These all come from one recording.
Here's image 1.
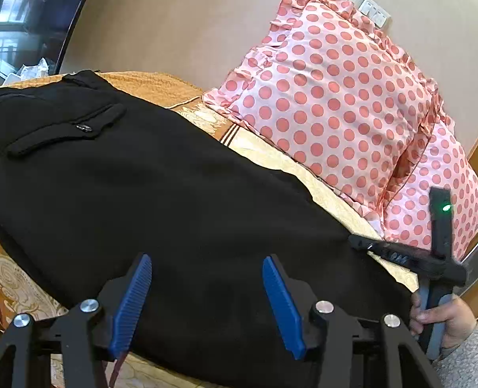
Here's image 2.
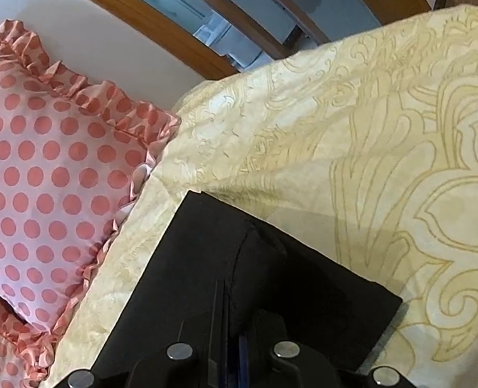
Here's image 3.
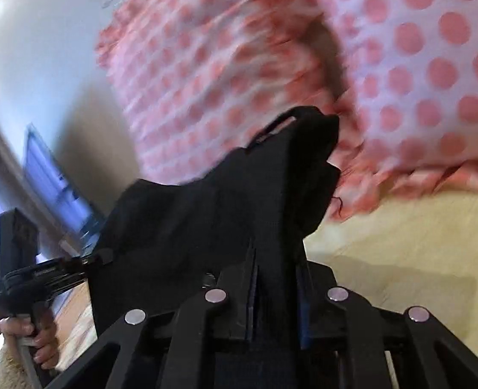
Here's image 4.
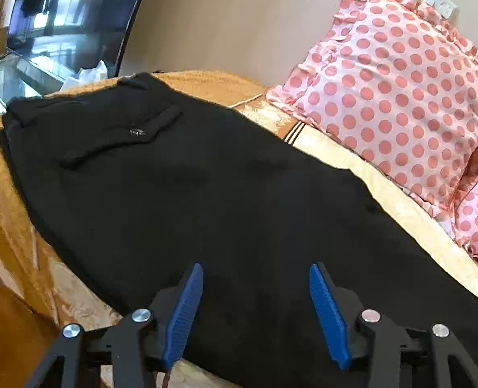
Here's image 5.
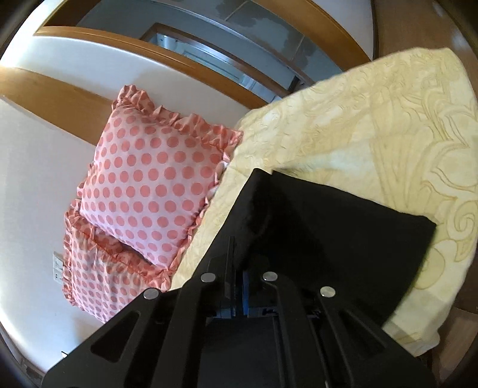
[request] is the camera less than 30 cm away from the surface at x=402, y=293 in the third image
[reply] yes
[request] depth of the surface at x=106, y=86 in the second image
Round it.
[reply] roughly 47 cm
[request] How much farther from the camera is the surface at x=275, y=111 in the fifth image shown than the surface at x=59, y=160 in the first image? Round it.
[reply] 17 cm
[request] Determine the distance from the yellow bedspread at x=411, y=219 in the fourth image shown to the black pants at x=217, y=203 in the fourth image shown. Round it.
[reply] roughly 36 cm
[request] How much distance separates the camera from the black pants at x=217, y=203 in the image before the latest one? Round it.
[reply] roughly 16 cm
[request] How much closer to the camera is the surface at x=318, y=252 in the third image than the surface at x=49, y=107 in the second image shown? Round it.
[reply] 14 cm
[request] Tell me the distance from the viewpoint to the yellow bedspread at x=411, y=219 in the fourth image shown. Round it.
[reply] roughly 34 cm
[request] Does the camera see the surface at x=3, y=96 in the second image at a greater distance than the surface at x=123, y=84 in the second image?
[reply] no
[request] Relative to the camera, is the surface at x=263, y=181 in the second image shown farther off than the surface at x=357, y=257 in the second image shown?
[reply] yes
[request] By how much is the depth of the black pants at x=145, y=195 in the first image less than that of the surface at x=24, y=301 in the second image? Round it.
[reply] 27 cm
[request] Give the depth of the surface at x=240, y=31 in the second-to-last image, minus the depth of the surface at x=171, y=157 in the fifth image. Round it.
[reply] 18 cm
